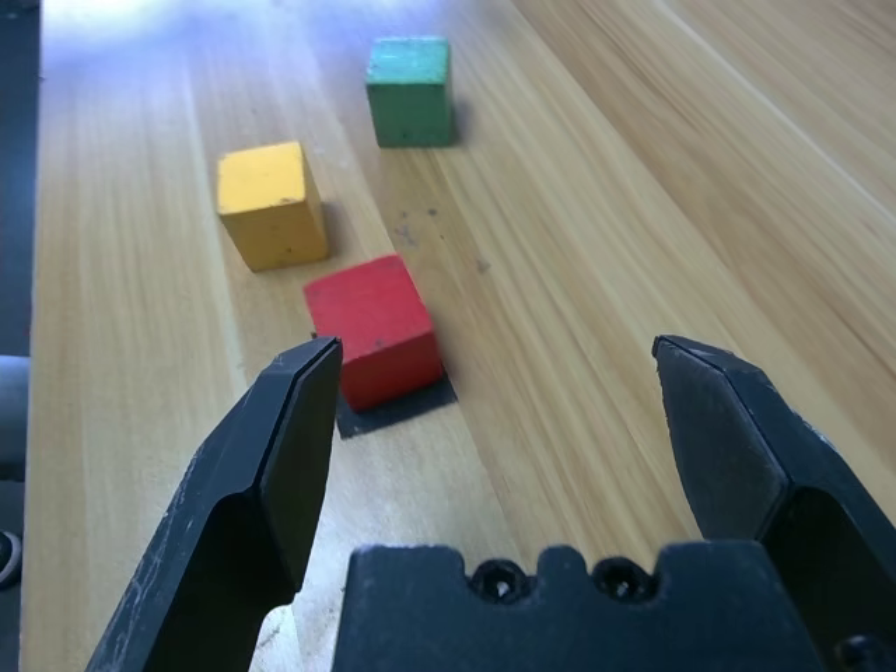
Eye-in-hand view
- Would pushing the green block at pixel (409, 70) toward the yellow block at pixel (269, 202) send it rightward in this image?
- no
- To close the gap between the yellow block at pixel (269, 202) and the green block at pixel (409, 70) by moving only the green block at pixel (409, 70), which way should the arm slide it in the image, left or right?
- left
